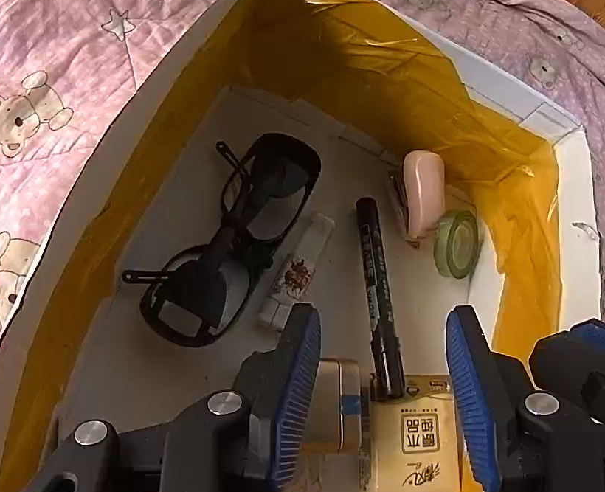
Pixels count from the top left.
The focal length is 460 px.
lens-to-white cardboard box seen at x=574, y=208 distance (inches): 9
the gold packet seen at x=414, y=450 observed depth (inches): 9
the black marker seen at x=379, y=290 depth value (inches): 10
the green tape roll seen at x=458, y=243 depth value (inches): 12
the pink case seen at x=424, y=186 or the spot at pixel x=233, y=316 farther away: pink case seen at x=424, y=186
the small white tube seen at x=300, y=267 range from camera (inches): 11
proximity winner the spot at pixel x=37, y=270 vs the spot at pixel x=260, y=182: spot at pixel x=37, y=270
